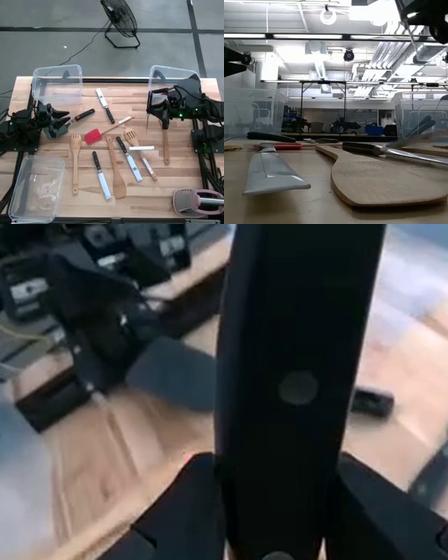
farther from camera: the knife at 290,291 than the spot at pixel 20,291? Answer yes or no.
No

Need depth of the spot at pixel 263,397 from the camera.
86 millimeters

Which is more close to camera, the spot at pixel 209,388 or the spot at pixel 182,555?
The spot at pixel 182,555

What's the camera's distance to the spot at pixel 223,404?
89 millimeters

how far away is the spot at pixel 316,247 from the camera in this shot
76 millimeters

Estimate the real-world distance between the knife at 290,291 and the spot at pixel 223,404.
21 millimeters

